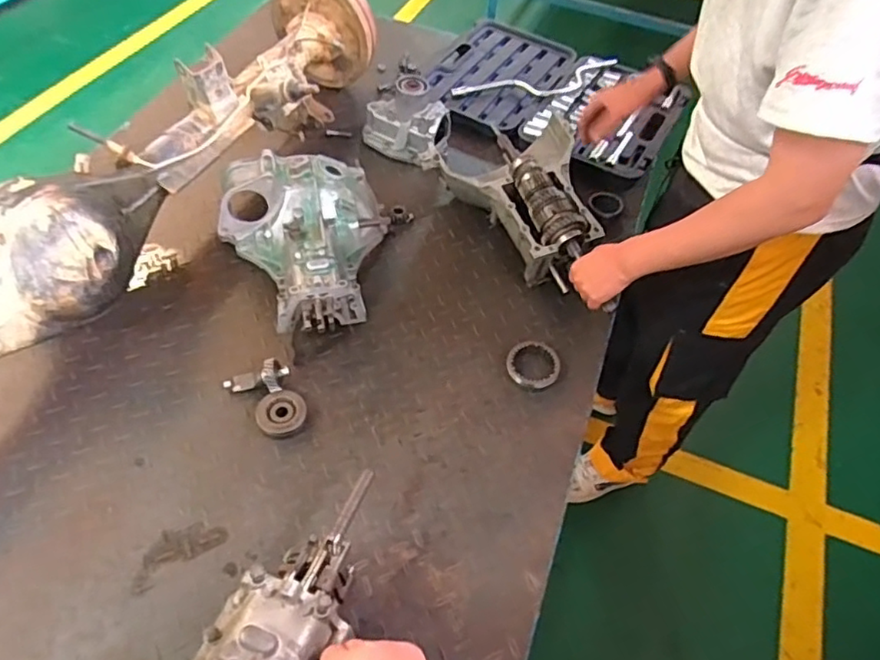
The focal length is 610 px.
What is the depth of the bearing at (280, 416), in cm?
90.6
